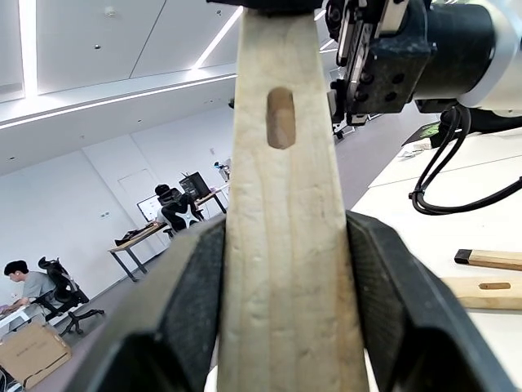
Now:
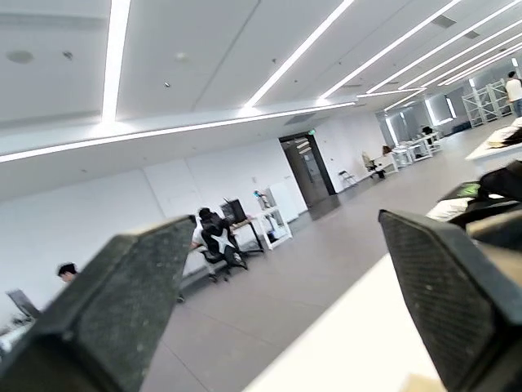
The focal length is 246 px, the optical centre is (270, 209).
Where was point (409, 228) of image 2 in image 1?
on the gripper
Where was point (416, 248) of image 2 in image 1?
on the gripper
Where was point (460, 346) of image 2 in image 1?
on the gripper
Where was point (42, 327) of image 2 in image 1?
on the gripper
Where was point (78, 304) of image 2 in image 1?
on the gripper
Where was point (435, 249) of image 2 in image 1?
on the gripper
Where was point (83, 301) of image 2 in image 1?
on the gripper
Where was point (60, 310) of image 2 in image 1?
on the gripper
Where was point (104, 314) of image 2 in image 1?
on the gripper
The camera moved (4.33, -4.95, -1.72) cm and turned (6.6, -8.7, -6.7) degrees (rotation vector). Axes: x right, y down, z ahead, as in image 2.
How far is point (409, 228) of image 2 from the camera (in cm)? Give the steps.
In image 1: it moves with the camera, so can't triangulate
Depth ≈ 7.4 cm
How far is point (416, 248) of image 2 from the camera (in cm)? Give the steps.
In image 1: it moves with the camera, so can't triangulate
Depth ≈ 7.1 cm
